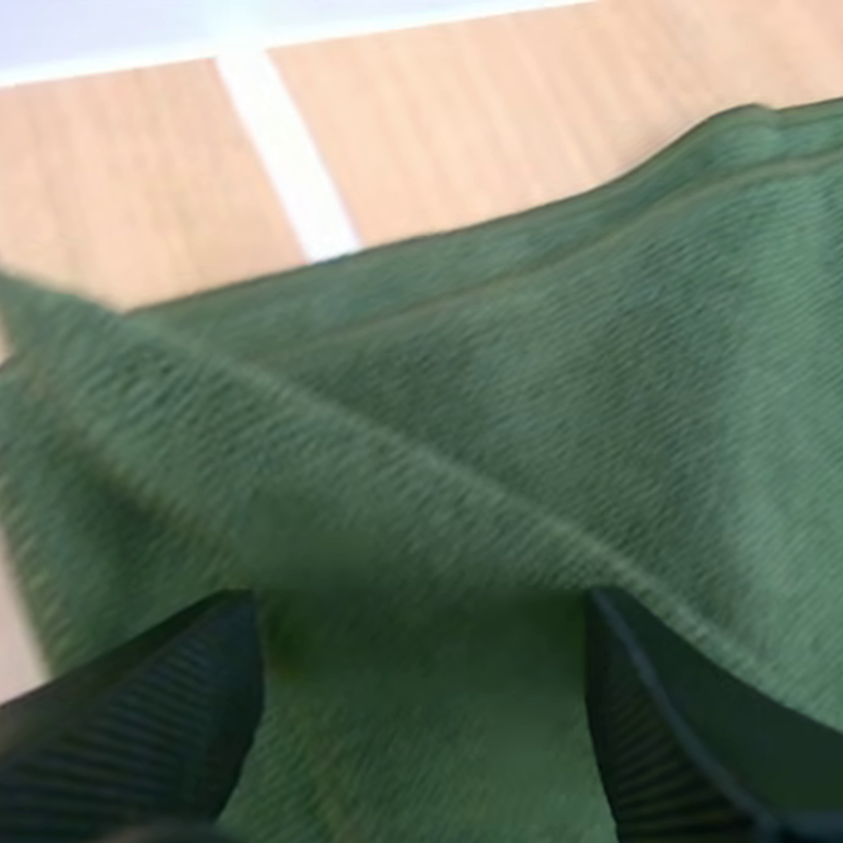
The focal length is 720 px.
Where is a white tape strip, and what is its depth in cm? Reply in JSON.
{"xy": [286, 155], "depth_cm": 16.3}
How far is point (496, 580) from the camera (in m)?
0.12
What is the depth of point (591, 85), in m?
0.20
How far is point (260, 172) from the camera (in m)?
0.16
